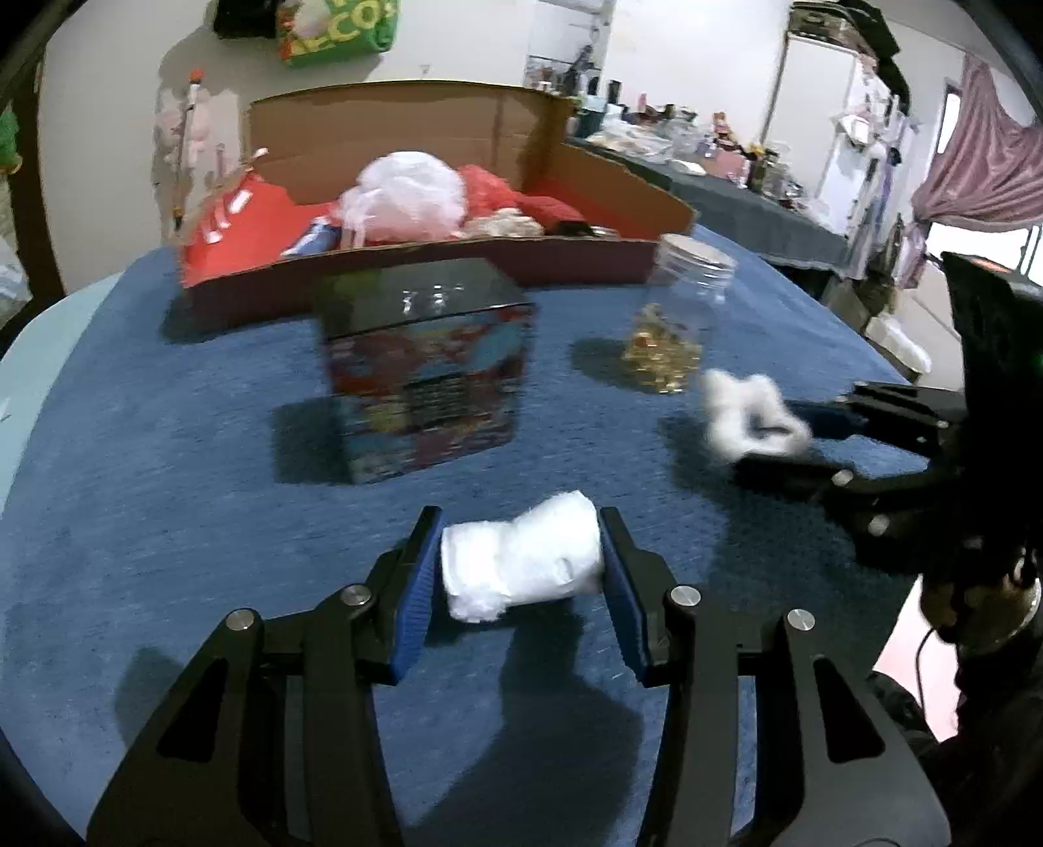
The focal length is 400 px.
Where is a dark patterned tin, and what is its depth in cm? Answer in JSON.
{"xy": [424, 364], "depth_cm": 12.0}
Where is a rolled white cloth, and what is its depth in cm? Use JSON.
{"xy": [521, 563], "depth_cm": 9.7}
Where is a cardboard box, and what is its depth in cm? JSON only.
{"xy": [587, 258], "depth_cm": 25.4}
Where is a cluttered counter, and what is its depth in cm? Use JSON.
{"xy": [717, 170], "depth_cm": 115.7}
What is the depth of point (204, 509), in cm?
11.7
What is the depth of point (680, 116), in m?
1.107
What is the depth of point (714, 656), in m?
0.057
